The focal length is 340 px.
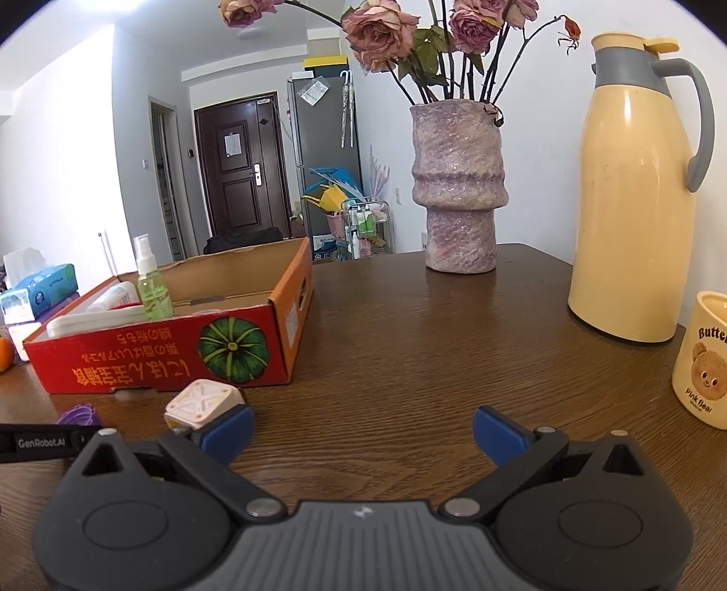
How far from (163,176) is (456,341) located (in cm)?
384.4

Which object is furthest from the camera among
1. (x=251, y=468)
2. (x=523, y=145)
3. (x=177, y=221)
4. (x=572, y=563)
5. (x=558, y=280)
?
(x=177, y=221)

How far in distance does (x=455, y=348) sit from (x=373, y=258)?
30.5 cm

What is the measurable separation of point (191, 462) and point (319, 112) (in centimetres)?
301.4

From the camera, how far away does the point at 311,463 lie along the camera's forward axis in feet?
0.613

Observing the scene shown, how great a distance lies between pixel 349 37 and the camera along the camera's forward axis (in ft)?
0.775

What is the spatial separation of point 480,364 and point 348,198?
2.349 meters

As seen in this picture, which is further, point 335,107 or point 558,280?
point 335,107

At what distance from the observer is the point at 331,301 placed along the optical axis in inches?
15.94

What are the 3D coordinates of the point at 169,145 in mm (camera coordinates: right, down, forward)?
(-2303, -2156, 3070)

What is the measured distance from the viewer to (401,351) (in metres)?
0.290

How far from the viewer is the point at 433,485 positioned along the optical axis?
0.542ft

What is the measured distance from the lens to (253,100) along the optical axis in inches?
139.35

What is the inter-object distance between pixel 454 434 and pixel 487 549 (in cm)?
16.0

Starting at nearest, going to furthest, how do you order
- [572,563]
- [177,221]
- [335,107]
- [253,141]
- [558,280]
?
[572,563], [558,280], [335,107], [177,221], [253,141]

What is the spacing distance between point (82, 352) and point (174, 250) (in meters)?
3.506

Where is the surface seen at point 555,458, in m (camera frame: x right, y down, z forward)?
(0.049, 0.033, 0.072)

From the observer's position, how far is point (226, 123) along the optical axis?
3.617 metres

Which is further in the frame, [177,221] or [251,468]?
[177,221]

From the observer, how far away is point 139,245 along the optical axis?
0.285 meters

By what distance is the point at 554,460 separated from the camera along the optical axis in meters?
0.072

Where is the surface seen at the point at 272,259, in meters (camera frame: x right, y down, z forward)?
(-0.123, -0.092, 0.433)

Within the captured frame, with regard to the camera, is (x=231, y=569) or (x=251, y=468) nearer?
(x=231, y=569)
